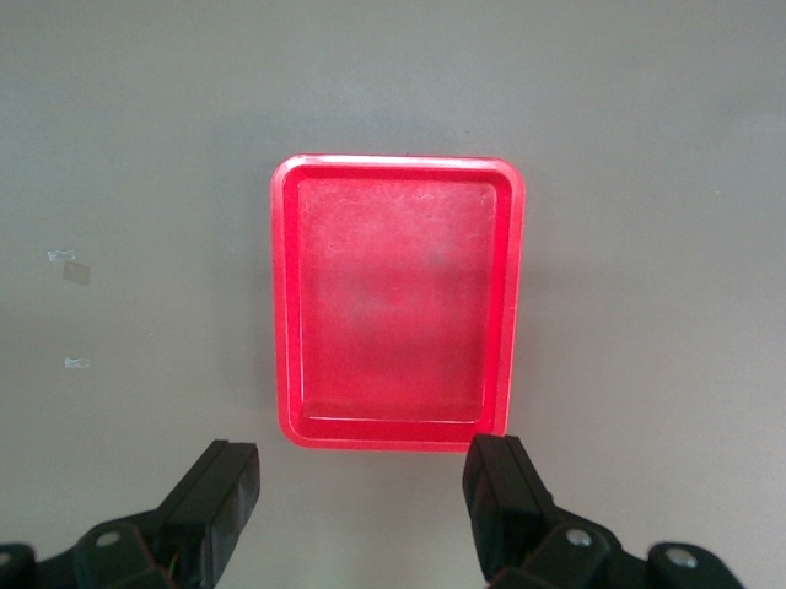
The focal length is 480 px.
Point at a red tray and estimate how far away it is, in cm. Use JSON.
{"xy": [397, 250], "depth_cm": 53.5}
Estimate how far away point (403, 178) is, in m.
0.515
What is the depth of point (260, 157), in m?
0.517
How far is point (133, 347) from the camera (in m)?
0.568
